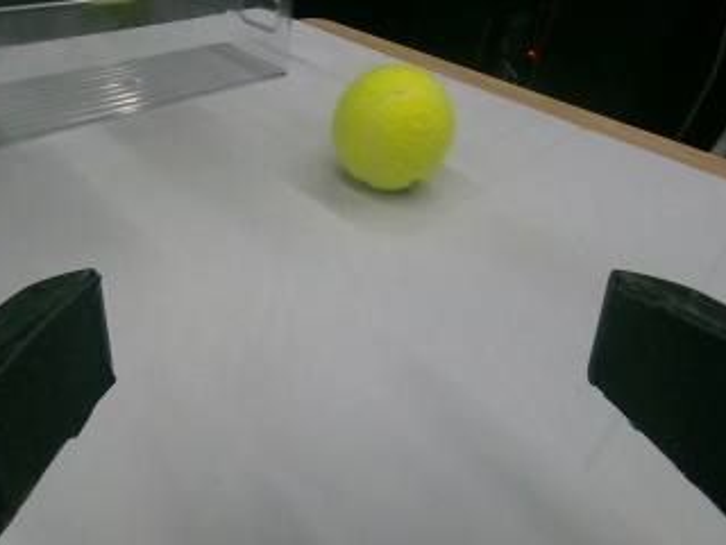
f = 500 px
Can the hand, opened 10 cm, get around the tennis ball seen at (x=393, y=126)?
yes
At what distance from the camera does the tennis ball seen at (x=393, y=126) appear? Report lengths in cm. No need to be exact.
24 cm
